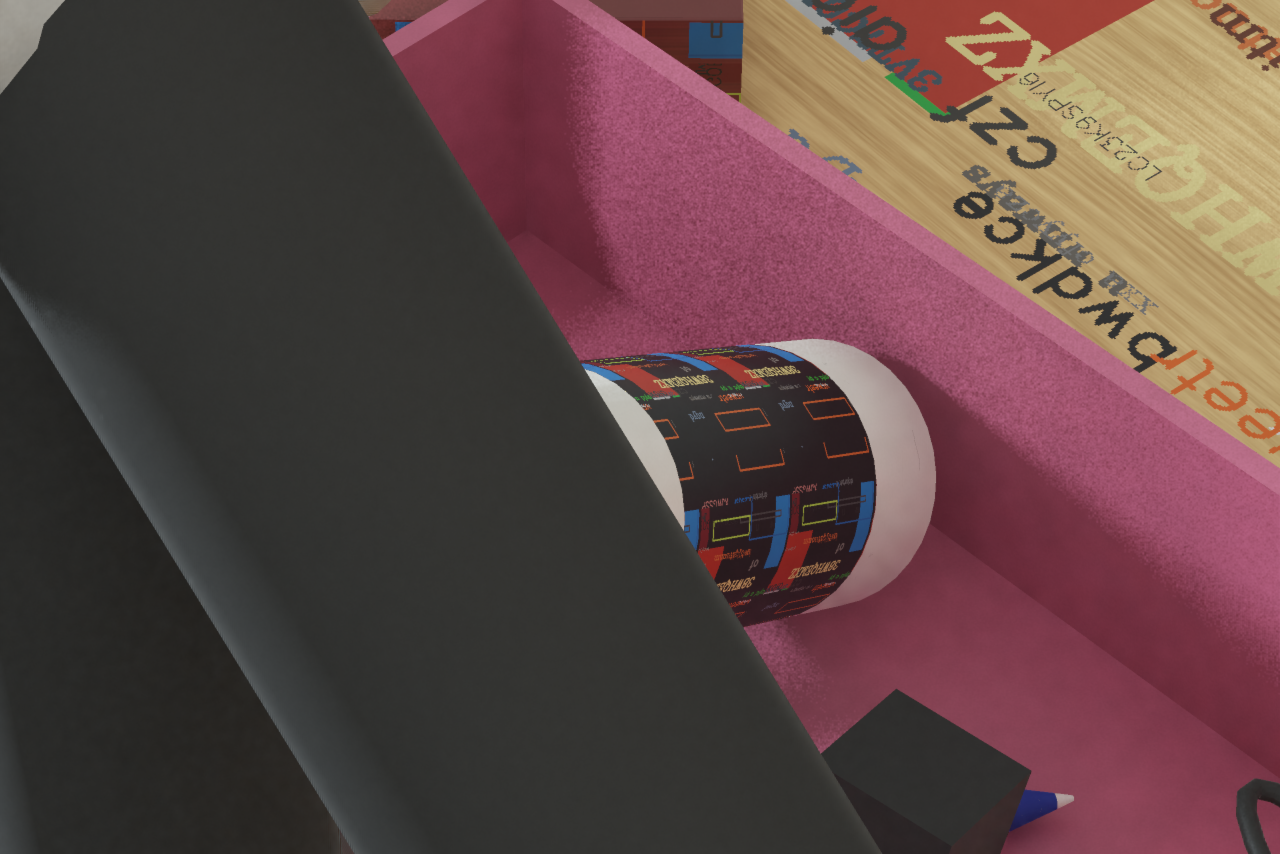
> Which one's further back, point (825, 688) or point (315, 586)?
point (825, 688)
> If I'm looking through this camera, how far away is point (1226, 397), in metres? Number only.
1.33
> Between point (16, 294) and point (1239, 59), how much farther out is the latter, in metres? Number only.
0.95
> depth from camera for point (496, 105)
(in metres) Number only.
1.33
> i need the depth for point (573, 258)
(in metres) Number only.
1.37
